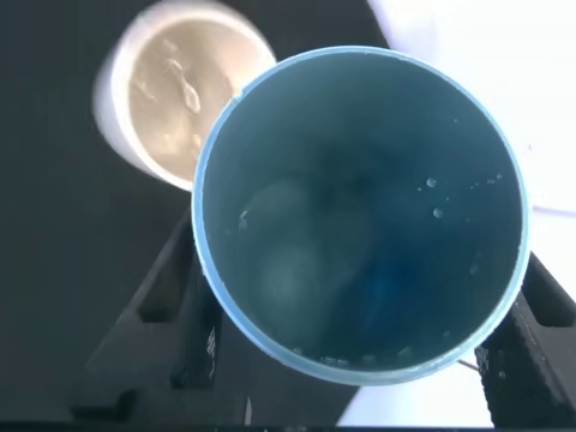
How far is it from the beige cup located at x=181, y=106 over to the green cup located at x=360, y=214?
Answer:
about 6.5 in
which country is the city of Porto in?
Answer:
Porto is in Portugal.
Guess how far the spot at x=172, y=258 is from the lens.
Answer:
about 3.6 in
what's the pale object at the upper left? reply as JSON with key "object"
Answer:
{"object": "cup"}
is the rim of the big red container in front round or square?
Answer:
The big container is blue-teal, not red, and its rim is round.
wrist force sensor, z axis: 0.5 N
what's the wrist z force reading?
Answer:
0.5 N
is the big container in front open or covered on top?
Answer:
open on top
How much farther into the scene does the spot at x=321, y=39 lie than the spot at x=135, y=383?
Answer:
about 10.7 in
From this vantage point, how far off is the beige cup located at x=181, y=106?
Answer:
about 9.9 in
